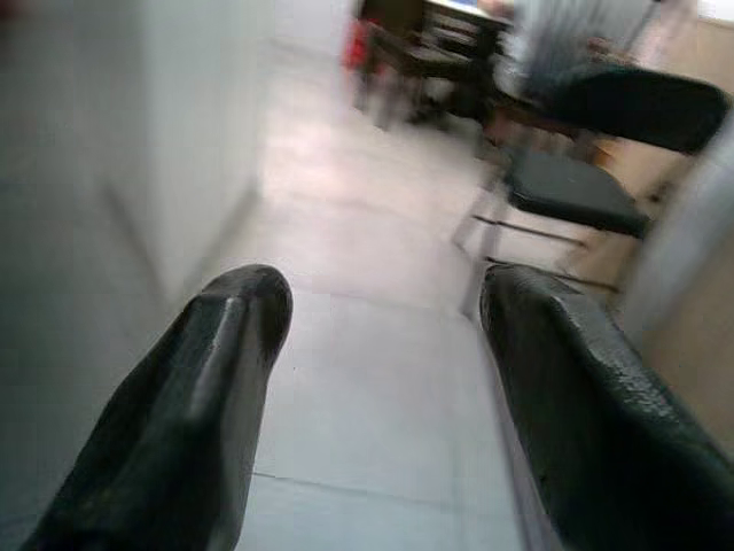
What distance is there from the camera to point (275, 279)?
96 millimetres

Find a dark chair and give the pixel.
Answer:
[572, 185]

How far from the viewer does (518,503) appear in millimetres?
947

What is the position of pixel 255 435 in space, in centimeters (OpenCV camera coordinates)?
(-1.9, 2.9, 8.0)

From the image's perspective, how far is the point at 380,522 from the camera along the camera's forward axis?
33.50 inches

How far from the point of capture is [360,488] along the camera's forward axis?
35.28 inches

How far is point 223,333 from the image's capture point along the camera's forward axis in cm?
6.8

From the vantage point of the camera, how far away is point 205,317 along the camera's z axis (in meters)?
0.071

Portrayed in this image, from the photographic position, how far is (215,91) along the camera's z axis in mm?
886

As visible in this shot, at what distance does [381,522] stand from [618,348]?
91.0 cm

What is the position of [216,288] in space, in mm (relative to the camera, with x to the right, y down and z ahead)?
(-26, 4, 82)

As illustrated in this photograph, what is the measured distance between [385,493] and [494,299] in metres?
0.909

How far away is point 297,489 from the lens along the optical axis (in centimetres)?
86.7
